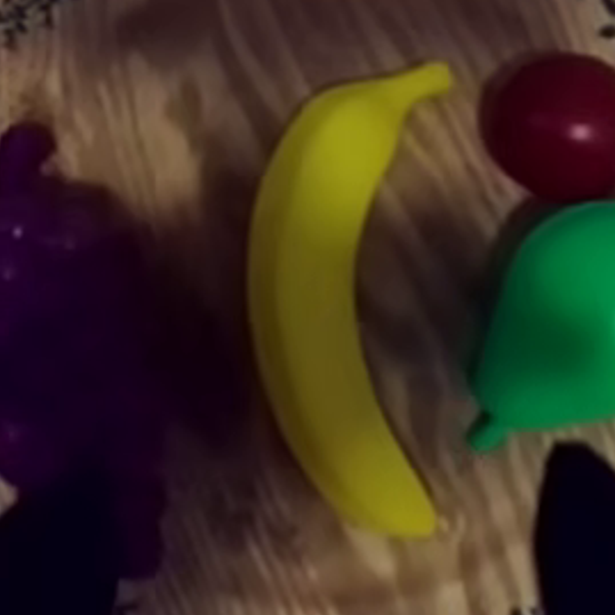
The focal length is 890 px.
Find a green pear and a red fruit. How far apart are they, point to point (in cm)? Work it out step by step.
Green pear: pixel (593, 318), depth ≈ 24.2 cm
Red fruit: pixel (558, 122), depth ≈ 24.8 cm
Difference in the image plane ≈ 5.7 cm
Depth difference = 24.8 - 24.2 = 0.6 cm
Straight-line distance = sqrt(difference in the image plane^2 + depth difference^2) = sqrt(5.7^2 + 0.6^2) = 5.7 cm
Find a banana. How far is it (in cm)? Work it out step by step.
Location: (337, 318)
Opposite edges: (338, 518), (352, 84)
Span in pixels = sqrt((352 - 338)^2 + (518 - 84)^2) = 434 px
Physical span ≈ 13.0 cm
Distance from the camera = focal length * physical span / span in pixels = 890 * 13.0 / 434 = 26.7 cm
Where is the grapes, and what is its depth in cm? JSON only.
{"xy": [40, 353], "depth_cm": 21.9}
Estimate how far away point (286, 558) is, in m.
0.28
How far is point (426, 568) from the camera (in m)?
0.29
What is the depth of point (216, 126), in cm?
27.0
